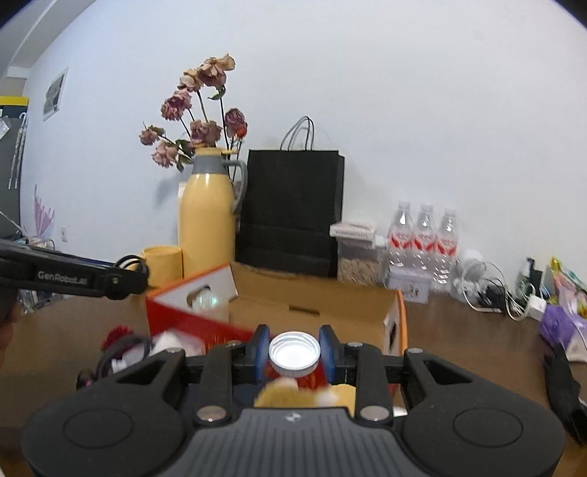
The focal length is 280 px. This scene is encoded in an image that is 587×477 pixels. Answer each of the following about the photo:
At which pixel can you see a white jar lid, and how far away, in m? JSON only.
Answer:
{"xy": [294, 351], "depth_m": 0.124}

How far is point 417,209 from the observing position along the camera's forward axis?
686mm

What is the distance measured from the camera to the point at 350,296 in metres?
0.465

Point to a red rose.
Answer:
(117, 335)

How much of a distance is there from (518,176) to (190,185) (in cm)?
86.4

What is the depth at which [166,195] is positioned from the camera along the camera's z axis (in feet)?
3.129

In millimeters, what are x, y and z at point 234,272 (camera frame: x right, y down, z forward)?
(-116, 66, 535)

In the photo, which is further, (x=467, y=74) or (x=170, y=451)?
(x=467, y=74)

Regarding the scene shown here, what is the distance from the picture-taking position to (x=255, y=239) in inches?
28.65

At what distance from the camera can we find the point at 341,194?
683 mm

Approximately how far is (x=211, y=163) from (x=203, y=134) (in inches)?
3.74

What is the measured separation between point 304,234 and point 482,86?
26.64 inches

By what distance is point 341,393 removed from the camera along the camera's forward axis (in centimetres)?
19.8

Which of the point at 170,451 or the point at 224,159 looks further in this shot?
the point at 224,159

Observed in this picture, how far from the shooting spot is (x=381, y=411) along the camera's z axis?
0.176 feet

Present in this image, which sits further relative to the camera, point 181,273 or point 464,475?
point 181,273

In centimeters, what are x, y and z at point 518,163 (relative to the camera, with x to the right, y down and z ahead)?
(62.0, -22.8, 56.4)

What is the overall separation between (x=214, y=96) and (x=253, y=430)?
657 millimetres

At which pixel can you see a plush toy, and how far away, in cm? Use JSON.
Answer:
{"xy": [305, 396], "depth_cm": 20.2}

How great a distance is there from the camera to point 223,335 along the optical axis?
28.7 cm
